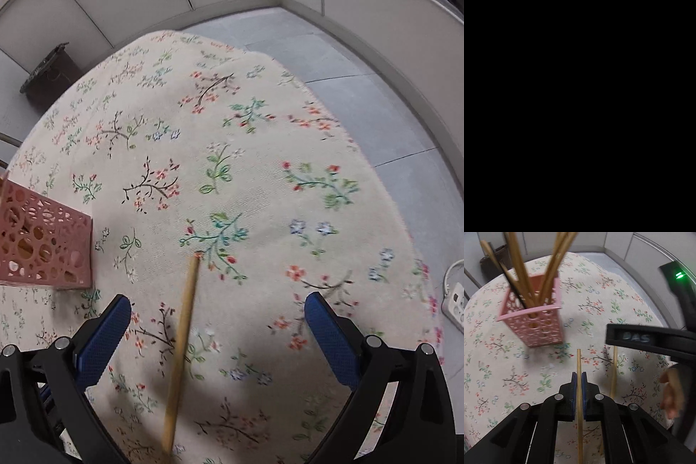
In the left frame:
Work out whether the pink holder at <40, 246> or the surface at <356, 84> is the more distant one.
The surface at <356, 84>.
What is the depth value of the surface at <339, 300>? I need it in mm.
123 mm.
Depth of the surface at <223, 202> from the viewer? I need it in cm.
15.4 cm.
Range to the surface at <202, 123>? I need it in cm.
17.3 cm.
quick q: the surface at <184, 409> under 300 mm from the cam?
Yes.
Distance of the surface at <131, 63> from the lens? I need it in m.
0.221 m.
